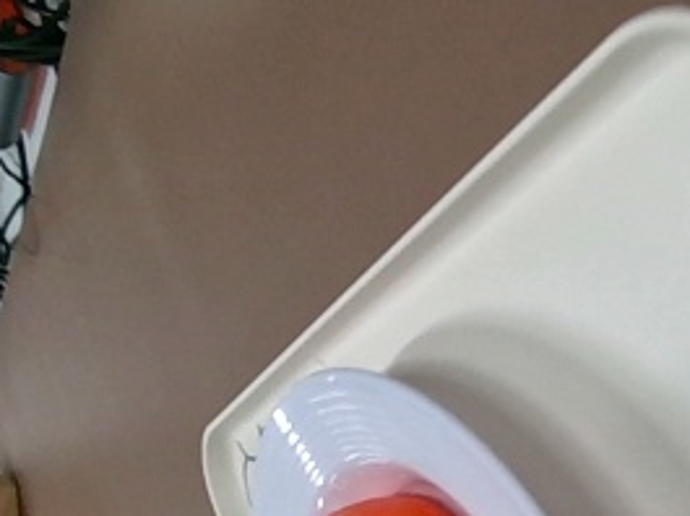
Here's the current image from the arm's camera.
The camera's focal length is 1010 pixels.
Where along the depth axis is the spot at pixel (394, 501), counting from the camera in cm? 31.2 centimeters.
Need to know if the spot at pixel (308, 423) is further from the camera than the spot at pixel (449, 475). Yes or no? Yes.
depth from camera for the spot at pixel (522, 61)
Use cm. 26.4 centimeters.
